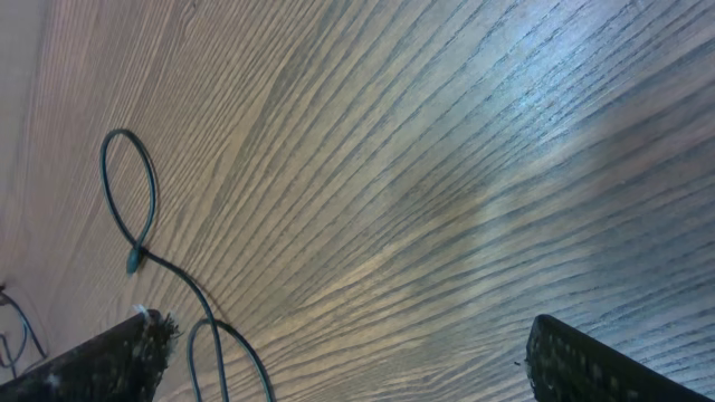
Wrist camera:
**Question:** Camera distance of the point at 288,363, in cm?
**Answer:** 26.6

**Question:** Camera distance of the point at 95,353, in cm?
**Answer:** 6.9

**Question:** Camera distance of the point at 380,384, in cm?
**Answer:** 22.3

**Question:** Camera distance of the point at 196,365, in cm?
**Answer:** 33.9

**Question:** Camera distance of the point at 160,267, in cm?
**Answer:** 33.8

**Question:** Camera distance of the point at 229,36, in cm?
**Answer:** 23.3

